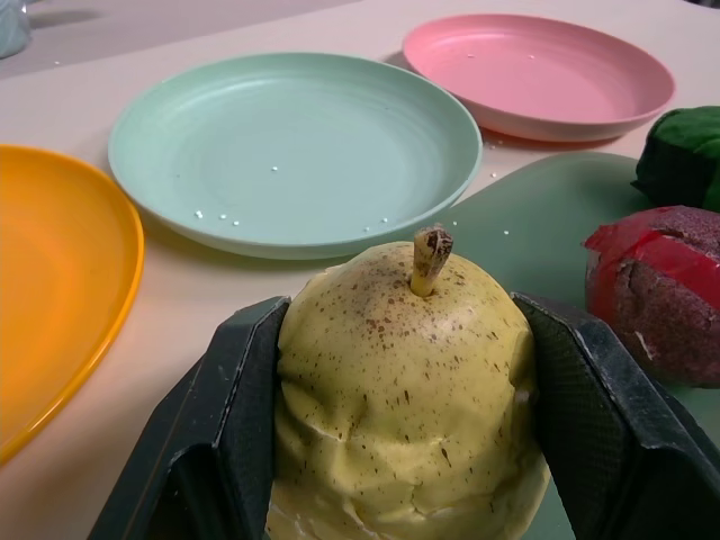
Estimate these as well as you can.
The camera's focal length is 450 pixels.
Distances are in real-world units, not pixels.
line length the spot at pixel (542, 447) to the spot at pixel (282, 176):
0.191 m.
closer to camera (the spot at pixel (282, 176) vs the spot at pixel (455, 503)):
The spot at pixel (455, 503).
far object the spot at pixel (56, 389) vs the spot at pixel (129, 341):
The spot at pixel (129, 341).
